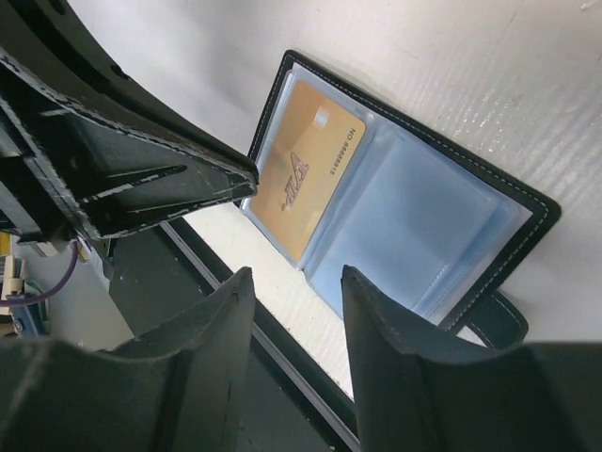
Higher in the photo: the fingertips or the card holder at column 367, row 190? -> The card holder at column 367, row 190 is higher in the photo.
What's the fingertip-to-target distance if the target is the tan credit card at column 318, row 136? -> From the end effector fingertips to the tan credit card it is 77 millimeters.
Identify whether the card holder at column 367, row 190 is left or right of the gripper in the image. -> The card holder is positioned to the gripper's right.
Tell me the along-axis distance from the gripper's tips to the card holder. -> Projected onto the approach axis, the distance from the fingertips to the card holder comes to 44 millimeters.
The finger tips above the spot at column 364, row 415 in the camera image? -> Yes.
